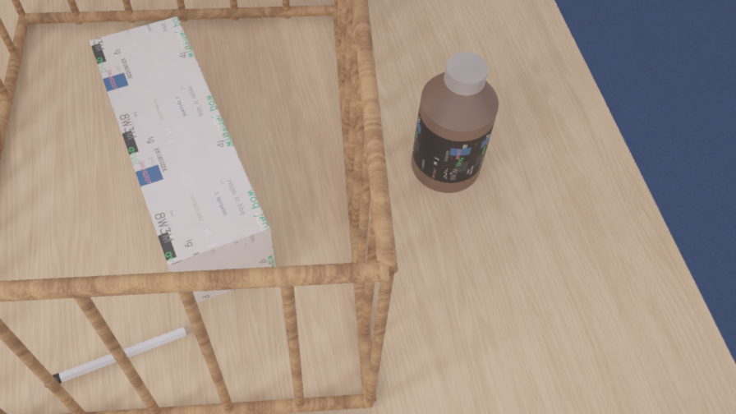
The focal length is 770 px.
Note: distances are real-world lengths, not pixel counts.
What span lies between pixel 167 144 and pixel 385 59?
0.776 ft

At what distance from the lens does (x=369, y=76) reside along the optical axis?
420 millimetres

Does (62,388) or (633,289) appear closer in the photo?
(62,388)

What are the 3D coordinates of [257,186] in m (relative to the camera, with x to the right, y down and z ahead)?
(-0.090, -0.016, 0.628)

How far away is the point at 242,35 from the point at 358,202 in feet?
0.779

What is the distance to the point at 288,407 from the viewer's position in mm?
523

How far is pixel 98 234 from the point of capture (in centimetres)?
59.8

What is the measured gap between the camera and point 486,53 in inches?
28.15

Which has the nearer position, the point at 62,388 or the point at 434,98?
the point at 62,388

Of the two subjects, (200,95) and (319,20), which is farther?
(319,20)

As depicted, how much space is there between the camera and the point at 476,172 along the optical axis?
62.2cm

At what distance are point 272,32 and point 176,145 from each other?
0.204 meters

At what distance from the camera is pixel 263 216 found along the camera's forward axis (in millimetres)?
531

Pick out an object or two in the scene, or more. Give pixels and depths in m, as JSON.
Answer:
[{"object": "pencil", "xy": [128, 351], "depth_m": 0.543}, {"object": "bottle", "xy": [454, 125], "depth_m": 0.560}, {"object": "box", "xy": [182, 153], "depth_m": 0.556}]

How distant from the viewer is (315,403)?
0.524 meters

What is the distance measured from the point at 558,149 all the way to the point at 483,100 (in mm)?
133

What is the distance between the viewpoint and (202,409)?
51.9cm

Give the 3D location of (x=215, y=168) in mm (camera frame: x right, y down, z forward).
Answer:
(-109, -27, 550)
